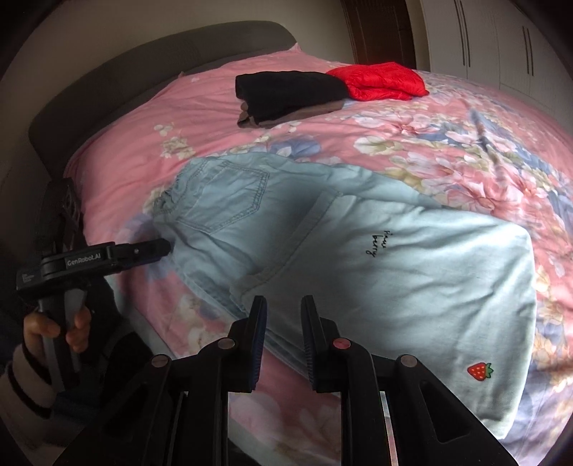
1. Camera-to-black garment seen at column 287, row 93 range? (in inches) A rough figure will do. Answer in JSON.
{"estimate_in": 16}
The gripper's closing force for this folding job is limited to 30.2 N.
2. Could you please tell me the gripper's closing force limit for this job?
30.2 N
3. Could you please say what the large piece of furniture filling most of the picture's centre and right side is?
A bed
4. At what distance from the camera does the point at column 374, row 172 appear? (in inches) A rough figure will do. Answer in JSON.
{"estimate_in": 9}
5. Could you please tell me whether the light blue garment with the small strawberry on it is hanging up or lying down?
It is lying down on the bed.
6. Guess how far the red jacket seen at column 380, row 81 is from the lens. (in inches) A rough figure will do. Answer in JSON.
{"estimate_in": 15}
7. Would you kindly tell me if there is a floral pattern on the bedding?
Yes, the bedding has a floral pattern.
